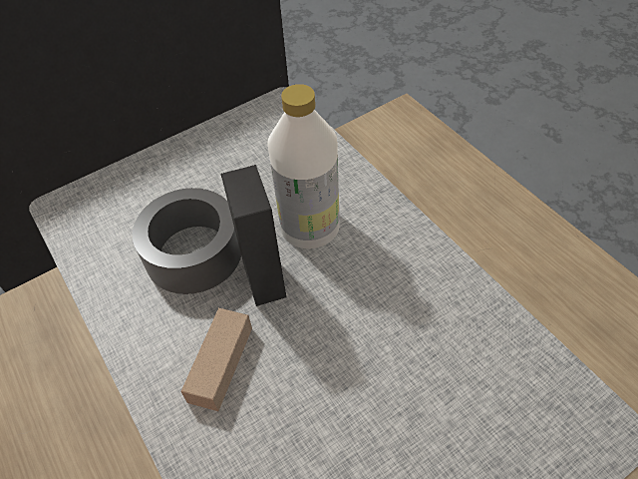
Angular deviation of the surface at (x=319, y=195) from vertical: 0°
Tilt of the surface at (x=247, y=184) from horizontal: 0°
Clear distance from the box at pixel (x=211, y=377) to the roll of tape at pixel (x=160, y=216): 4 centimetres
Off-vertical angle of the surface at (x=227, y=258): 0°
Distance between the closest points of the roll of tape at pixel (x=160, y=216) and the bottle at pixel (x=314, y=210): 5 centimetres
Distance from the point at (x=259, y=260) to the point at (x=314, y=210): 9 centimetres
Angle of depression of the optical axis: 52°
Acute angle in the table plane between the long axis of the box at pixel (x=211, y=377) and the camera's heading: 20°
